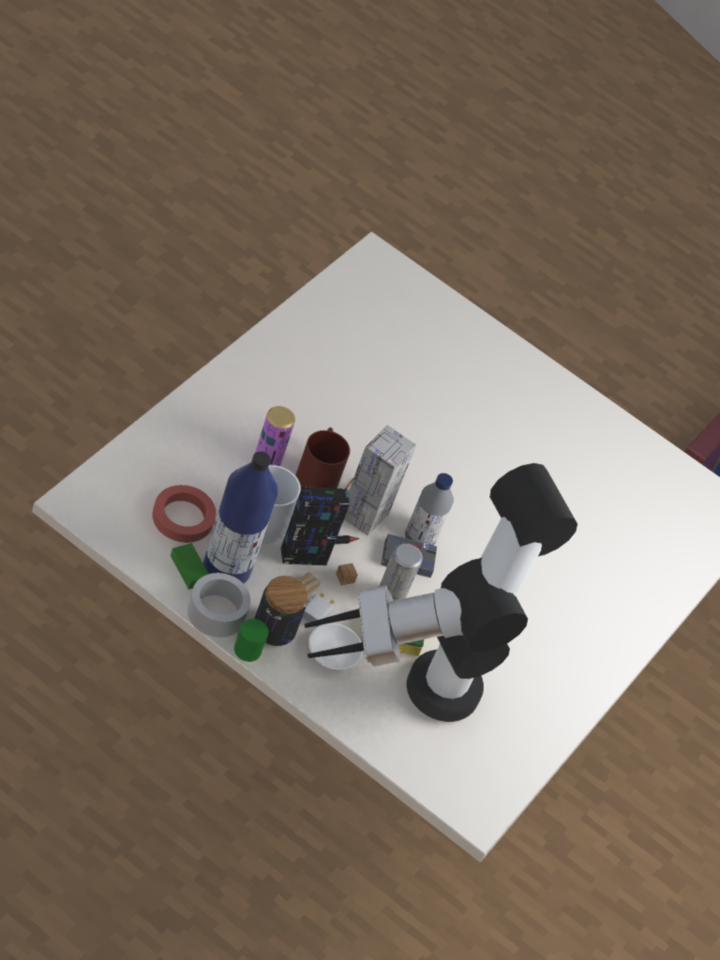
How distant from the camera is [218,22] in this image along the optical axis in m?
5.918

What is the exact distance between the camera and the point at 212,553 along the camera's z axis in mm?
3702

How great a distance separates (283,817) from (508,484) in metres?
1.341

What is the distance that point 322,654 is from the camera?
334.1 cm

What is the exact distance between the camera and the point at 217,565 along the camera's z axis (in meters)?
3.707

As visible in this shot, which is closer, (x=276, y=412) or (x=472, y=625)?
(x=472, y=625)

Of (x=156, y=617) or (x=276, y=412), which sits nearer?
(x=276, y=412)

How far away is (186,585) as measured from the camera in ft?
12.219

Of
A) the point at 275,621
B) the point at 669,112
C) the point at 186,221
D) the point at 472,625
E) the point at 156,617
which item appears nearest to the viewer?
the point at 472,625

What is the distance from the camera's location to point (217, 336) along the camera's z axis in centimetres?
517.7

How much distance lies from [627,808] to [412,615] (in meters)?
1.477

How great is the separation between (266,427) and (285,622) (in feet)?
1.334

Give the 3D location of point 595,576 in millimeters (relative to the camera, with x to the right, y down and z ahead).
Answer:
(440, 179, 3958)

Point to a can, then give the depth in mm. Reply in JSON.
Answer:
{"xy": [401, 570], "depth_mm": 3706}

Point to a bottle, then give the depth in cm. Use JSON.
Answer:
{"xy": [242, 519], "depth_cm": 359.5}

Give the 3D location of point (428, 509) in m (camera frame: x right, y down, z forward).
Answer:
(0.124, 0.053, 3.815)

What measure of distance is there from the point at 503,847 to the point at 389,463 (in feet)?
3.643

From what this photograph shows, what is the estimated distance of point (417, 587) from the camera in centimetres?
384.3

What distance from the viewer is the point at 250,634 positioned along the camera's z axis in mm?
3618
